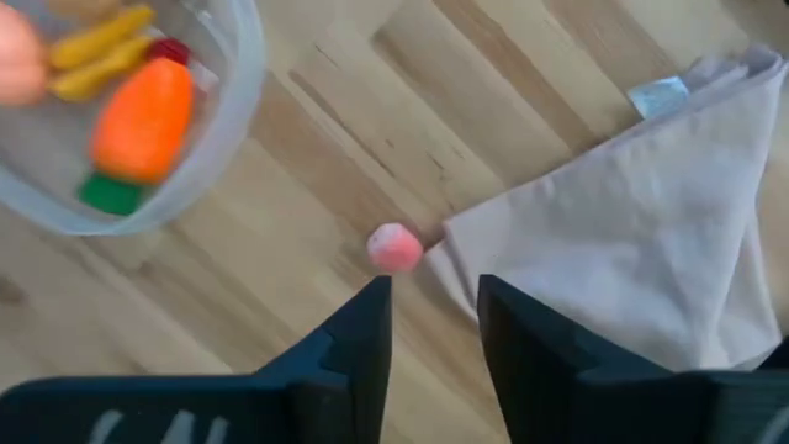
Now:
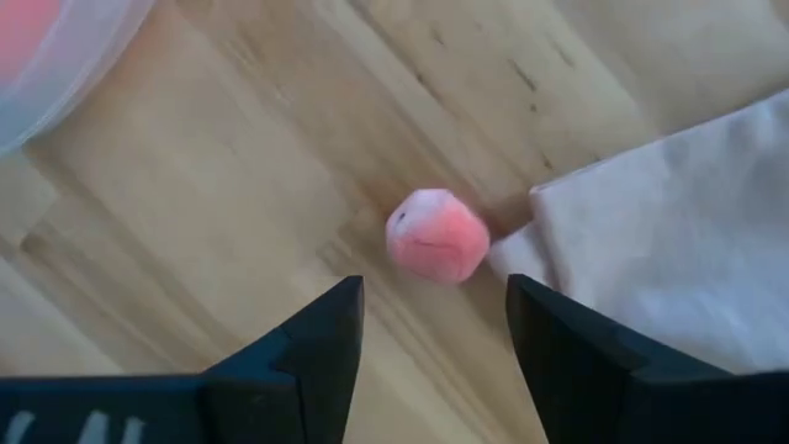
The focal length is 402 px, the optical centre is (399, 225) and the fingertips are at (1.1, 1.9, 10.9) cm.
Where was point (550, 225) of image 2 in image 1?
[454, 239]
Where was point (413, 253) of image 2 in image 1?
[382, 258]
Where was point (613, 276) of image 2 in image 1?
[492, 266]
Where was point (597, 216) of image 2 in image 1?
[478, 233]
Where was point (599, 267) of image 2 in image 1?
[482, 261]
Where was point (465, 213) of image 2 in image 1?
[409, 235]
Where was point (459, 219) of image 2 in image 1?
[406, 238]
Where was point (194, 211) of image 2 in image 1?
[254, 245]
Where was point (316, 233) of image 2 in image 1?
[326, 252]
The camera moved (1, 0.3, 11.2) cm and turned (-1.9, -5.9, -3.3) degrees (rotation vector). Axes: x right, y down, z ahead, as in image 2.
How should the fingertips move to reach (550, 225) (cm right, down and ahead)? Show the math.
In image 1: (454, 239)
Lens distortion: small
Without the rotation = (454, 239) rotated by (1.9, 5.9, 3.3) degrees = (496, 230)
Shift in x = 496 - 550 = -54 px
Pixels from centre = 496 - 399 = 97 px
Depth = (focal length · move right - pixels from centre · move ahead) / shift = (402 · 1 - 97 · 11.2) / (-54) = (402 - 1086.4) / (-54) = -684.4 / (-54) = 12.7 cm
Right of the camera = (x - centre x) · depth / focal length = (550 - 399) · 12.7 / 402 = 4.8 cm
Down from the camera = (y - centre y) · depth / focal length = (225 - 225) · 12.7 / 402 = 0.0 cm
Offset = (right, down, depth) - fingertips = (4.8, 0.0, 12.7) - (1.1, 1.9, 10.9) = (3.7, -1.9, 1.8) cm
Between the fingers? no
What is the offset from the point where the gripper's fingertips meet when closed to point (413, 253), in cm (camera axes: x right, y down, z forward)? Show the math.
In image 1: (382, 258)
Lens distortion: small
Without the rotation = (382, 258) rotated by (1.9, 5.9, 3.3) degrees = (422, 245)
Shift in x = 422 - 413 = 9 px, too small to triangulate
Depth ≈ 12.4 cm
Right of the camera = (x - centre x) · depth / focal length = (413 - 399) · 12.4 / 402 = 0.4 cm
Down from the camera = (y - centre y) · depth / focal length = (253 - 225) · 12.4 / 402 = 0.9 cm
Offset = (right, down, depth) - fingertips = (0.4, 0.9, 12.4) - (1.1, 1.9, 10.9) = (-0.7, -1.0, 1.5) cm
Between the fingers? no
